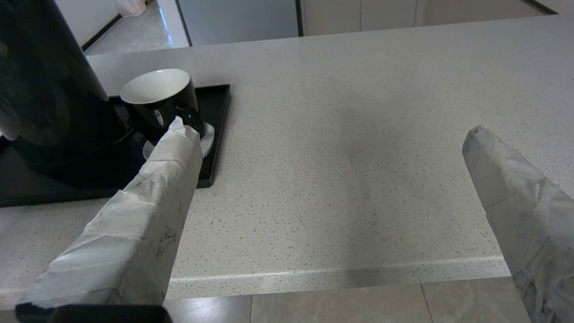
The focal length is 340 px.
1. Along the viewing direction, how far away is the point at (x=287, y=195)?
402mm
2. Can you tell me whether the point at (x=351, y=138) or the point at (x=485, y=49) is closer to the camera?
the point at (x=351, y=138)
3. Now find how far the point at (x=351, y=138) is from the point at (x=11, y=14).
415mm
4. Estimate depth: the point at (x=408, y=108).
507mm
5. Kindly provide the distance between the point at (x=287, y=195) and the point at (x=408, y=108).
246mm
6. Depth of the point at (x=365, y=142) from the viewer?
460mm
7. Estimate the distance from the camera to the point at (x=11, y=14).
372mm
8. If you measured straight from the point at (x=12, y=292) to the point at (x=485, y=49) with a ruler, what would you get?
801mm
